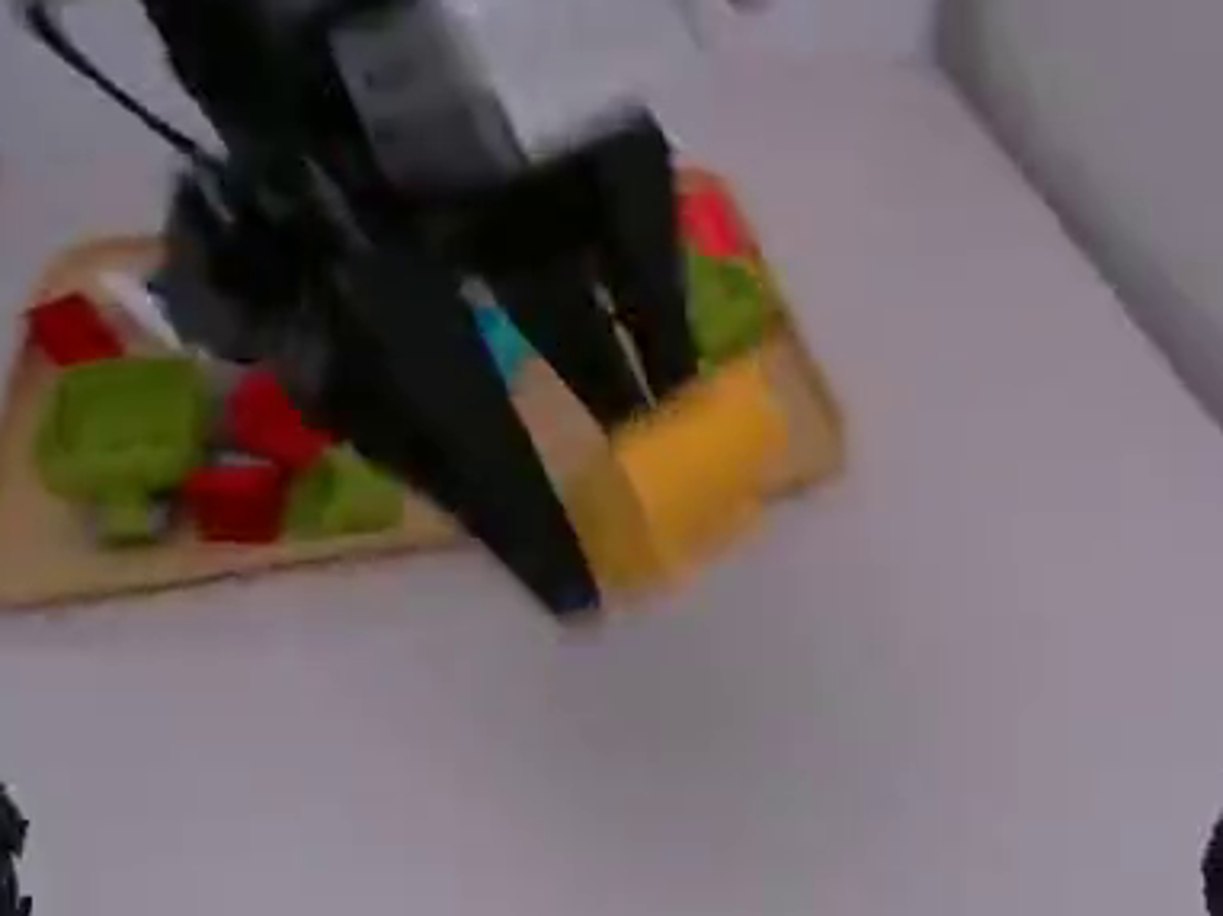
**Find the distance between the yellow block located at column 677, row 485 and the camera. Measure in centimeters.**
21cm

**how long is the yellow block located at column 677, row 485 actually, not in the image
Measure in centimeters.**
4cm

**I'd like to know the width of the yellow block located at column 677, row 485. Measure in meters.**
0.03m

